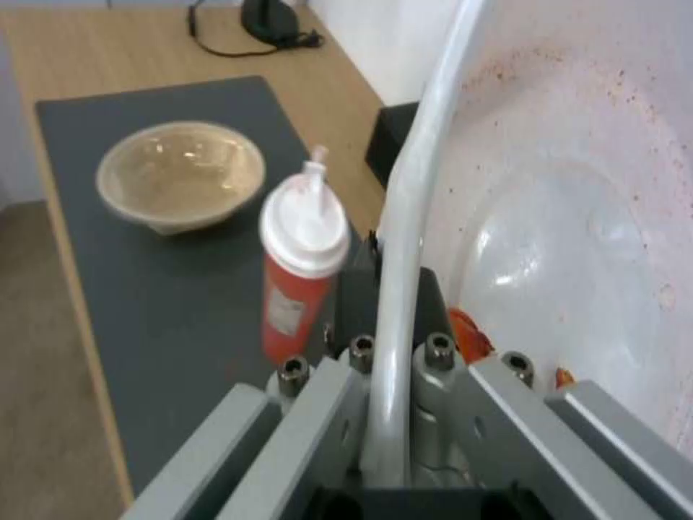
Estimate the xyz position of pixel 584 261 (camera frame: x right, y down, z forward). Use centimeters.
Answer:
(11.6, 0.1, 17.1)

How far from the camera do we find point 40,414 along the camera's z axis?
36.93 inches

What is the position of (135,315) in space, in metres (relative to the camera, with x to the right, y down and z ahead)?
(-0.273, 0.054, 0.448)

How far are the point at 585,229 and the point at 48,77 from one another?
2.554ft

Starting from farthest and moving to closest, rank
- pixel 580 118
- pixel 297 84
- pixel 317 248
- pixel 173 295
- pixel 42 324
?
pixel 42 324 > pixel 297 84 > pixel 173 295 > pixel 317 248 > pixel 580 118

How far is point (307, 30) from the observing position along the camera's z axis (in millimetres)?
918

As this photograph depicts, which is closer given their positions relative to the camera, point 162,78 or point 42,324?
point 162,78

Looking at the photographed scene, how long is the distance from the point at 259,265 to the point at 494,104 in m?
0.424

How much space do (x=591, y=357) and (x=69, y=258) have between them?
1.862 ft

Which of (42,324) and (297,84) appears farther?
(42,324)

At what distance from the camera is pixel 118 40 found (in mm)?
685

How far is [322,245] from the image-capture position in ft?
1.090

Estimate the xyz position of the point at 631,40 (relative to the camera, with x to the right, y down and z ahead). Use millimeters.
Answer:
(127, -74, 156)

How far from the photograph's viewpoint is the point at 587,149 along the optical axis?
0.169 m

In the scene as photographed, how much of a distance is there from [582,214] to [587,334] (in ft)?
0.145

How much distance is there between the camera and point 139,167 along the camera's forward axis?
49.5 cm

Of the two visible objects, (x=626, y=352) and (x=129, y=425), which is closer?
(x=626, y=352)

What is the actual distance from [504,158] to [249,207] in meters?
0.477

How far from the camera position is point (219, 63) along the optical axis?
744 mm

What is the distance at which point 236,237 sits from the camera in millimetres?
547

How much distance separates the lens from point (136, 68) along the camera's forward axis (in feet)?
2.168

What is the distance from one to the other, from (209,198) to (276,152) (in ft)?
0.557

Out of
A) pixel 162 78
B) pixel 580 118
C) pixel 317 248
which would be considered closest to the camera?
pixel 580 118
